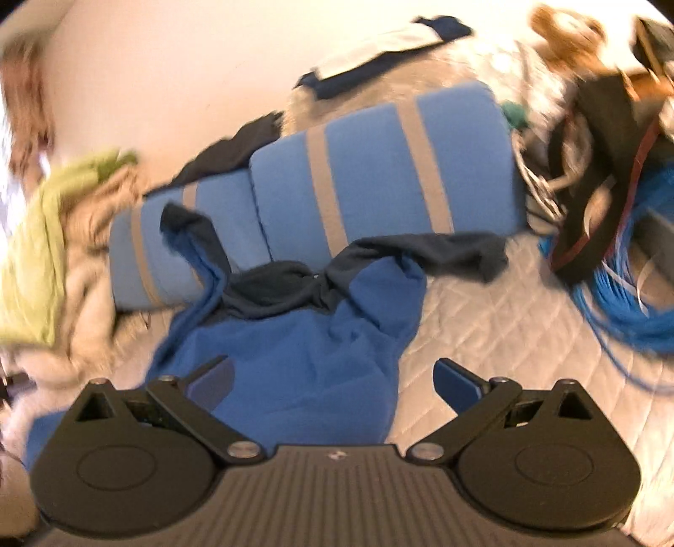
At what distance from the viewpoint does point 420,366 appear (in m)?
0.39

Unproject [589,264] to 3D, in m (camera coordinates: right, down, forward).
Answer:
(0.383, -0.029, 0.354)

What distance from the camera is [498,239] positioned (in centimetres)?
44.7

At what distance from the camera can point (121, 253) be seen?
2.743ft

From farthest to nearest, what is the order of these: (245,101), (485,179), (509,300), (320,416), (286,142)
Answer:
1. (245,101)
2. (286,142)
3. (485,179)
4. (509,300)
5. (320,416)

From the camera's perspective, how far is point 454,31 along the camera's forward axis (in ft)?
1.76

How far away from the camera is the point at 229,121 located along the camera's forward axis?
972 millimetres

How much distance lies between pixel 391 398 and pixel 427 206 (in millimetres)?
419

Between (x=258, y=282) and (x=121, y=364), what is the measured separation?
1.492ft

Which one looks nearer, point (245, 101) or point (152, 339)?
point (152, 339)

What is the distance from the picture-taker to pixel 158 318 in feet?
2.69

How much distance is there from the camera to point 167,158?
1.09 metres

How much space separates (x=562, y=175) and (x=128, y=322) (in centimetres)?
124.2

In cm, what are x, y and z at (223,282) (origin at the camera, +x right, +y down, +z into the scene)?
(-25.7, -0.3, 69.2)

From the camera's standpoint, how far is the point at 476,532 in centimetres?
3.2

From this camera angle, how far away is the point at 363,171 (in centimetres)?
62.8

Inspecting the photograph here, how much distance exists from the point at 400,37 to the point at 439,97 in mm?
201

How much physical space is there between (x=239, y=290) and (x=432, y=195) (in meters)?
0.45

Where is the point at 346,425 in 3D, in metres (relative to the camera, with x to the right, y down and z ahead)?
(0.010, 0.134, 0.274)

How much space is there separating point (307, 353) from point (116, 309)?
0.82m

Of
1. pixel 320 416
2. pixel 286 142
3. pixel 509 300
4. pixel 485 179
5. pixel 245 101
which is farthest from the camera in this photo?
pixel 245 101

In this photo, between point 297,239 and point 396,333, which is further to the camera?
point 297,239
